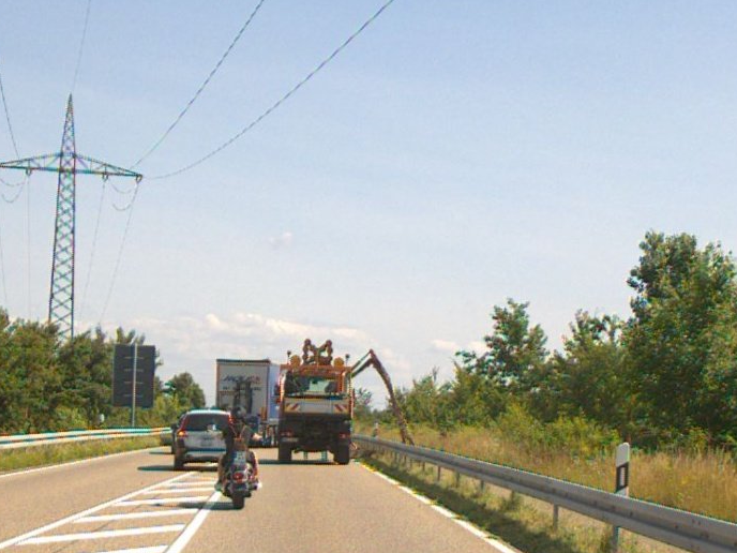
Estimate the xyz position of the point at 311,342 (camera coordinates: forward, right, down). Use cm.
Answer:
(5639, -186, 206)

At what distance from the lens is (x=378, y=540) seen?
2064 centimetres

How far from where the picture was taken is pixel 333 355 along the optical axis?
2221 inches

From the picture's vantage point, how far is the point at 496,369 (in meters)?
79.6

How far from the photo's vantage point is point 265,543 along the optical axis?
791 inches

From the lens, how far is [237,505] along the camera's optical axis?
26756mm

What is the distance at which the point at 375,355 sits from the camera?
59.8m

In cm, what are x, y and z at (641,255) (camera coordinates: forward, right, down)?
(7736, 1205, -87)

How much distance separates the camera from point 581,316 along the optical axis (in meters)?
64.7

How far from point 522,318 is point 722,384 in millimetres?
28017

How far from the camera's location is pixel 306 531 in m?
22.4

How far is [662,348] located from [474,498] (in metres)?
21.6

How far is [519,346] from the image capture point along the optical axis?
79.0 metres

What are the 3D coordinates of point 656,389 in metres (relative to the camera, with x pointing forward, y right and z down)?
(49.75, 8.22, 3.10)
